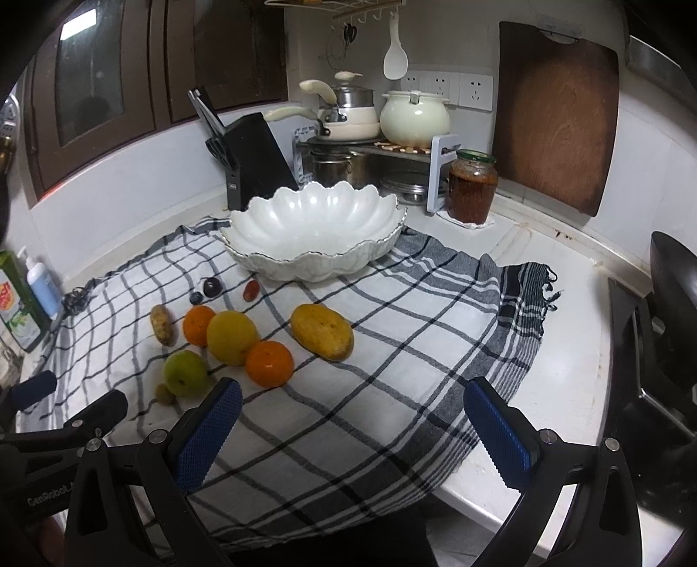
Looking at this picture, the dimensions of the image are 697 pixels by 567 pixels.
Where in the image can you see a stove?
(662, 349)

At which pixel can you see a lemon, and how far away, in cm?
(232,337), 24.2 cm

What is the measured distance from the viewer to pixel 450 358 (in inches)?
10.54

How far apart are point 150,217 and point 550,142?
91.6 centimetres

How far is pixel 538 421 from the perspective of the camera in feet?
0.661

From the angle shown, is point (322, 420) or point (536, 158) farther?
point (536, 158)

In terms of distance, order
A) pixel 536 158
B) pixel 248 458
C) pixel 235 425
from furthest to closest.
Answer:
1. pixel 536 158
2. pixel 235 425
3. pixel 248 458

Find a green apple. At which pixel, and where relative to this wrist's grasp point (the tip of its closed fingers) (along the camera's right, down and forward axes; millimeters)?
[184, 374], offset (-162, 35, 85)

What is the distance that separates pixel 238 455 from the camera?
0.193 meters

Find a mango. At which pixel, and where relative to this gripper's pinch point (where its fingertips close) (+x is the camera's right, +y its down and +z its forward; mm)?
[321,333], offset (-31, -4, 131)

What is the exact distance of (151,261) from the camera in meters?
0.441

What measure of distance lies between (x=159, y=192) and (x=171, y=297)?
330 millimetres

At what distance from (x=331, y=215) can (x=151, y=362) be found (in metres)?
0.400

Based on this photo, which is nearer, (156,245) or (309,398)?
(309,398)

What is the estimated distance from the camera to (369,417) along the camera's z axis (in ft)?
0.735

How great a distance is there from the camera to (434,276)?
14.72 inches

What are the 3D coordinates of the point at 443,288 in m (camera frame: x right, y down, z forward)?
(0.124, -0.016, 0.352)

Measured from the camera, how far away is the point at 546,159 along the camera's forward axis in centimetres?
39.8

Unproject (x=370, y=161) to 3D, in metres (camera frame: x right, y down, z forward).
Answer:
(0.043, -0.341, 0.602)

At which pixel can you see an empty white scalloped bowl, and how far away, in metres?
[314, 236], 0.471 metres

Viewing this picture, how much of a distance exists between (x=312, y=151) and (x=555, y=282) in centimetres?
64.2

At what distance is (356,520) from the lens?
6.68 inches
